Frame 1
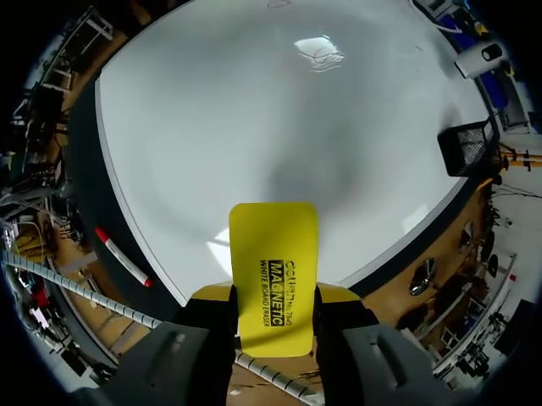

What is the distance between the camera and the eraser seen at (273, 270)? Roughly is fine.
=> 9 cm
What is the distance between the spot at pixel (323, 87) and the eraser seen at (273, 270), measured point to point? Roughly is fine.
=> 20 cm
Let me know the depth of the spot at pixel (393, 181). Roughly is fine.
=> 18 cm
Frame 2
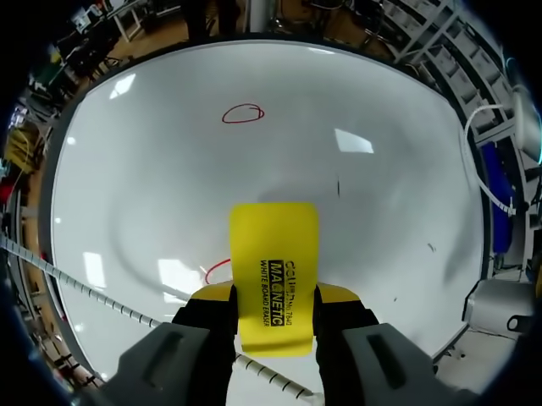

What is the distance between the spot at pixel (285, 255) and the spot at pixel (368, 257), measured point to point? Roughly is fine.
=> 11 cm
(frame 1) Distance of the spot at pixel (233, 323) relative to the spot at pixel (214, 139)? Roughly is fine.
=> 17 cm
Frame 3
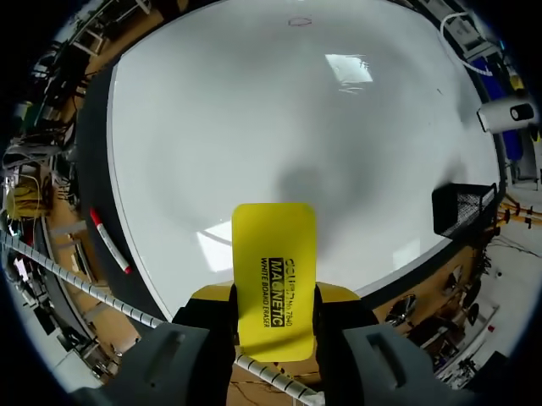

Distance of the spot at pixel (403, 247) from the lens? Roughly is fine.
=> 20 cm
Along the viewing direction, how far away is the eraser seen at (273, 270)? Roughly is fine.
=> 9 cm
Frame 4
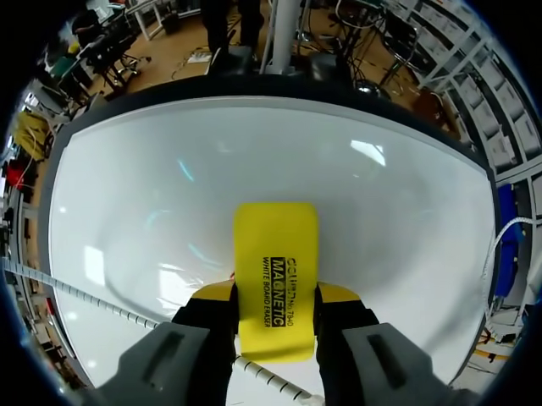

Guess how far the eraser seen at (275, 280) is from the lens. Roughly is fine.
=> 9 cm
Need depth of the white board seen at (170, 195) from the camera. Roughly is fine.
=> 13 cm
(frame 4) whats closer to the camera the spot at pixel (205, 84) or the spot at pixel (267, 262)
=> The spot at pixel (267, 262)
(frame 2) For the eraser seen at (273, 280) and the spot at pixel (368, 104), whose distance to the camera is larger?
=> The spot at pixel (368, 104)
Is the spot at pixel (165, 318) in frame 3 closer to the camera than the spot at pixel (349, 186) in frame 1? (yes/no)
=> No
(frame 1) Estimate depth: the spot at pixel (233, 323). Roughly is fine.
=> 7 cm
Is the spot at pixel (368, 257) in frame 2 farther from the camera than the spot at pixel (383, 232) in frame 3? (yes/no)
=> No
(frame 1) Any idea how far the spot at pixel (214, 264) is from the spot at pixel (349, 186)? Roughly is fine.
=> 18 cm
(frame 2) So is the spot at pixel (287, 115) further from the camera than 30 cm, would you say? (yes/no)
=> No
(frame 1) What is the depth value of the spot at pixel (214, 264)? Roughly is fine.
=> 20 cm
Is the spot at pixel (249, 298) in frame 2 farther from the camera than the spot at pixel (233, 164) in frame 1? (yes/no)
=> No
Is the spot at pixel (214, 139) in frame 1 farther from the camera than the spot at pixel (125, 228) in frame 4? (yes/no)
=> Yes
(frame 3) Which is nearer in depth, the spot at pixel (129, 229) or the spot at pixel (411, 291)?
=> The spot at pixel (129, 229)
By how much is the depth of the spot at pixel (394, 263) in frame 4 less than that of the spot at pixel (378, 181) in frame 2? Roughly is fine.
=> 4 cm
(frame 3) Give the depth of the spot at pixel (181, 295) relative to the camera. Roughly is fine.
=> 21 cm
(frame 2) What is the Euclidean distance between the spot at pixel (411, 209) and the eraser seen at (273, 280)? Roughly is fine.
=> 18 cm
